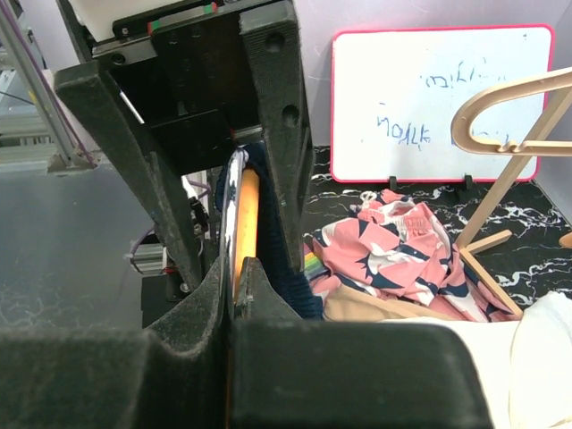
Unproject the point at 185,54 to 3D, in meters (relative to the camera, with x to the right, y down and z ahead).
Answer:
(-0.043, -0.069, 0.164)

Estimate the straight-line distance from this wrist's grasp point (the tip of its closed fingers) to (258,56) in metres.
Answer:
0.083

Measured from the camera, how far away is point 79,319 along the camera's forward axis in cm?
61.2

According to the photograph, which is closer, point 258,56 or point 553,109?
point 258,56

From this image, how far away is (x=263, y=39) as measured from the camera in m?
0.150

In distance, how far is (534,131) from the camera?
19.69 inches

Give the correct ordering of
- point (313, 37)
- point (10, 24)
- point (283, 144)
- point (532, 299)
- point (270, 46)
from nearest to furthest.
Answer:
1. point (270, 46)
2. point (283, 144)
3. point (10, 24)
4. point (532, 299)
5. point (313, 37)

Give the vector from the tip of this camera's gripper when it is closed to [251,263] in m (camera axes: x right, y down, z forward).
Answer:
(0.007, -0.003, -0.022)

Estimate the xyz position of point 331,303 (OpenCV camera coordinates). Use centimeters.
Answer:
(7.0, 14.2, 62.3)

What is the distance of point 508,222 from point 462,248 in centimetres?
18.7

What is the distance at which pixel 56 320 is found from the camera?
1.993ft

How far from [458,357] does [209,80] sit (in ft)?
0.558

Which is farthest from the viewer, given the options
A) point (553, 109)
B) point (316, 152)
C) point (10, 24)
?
point (316, 152)

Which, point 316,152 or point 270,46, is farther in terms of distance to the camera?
point 316,152

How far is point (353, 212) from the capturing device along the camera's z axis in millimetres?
746

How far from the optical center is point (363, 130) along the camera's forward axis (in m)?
0.805

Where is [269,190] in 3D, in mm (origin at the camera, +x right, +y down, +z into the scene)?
(-9, -12, 201)

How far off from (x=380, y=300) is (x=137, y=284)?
1.348ft

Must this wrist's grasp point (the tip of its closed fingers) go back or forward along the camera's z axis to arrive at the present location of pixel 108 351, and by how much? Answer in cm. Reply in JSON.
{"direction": "back", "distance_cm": 11.7}

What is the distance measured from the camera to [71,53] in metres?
0.707

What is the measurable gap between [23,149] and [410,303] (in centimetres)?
89.5

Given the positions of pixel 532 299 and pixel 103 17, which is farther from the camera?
pixel 532 299

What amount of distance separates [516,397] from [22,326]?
2.399ft

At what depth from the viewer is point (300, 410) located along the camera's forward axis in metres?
0.029

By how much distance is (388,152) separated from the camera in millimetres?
814

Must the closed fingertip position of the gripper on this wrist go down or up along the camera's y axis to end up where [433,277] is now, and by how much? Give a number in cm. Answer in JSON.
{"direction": "down", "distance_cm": 8.5}

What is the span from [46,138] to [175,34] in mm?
905
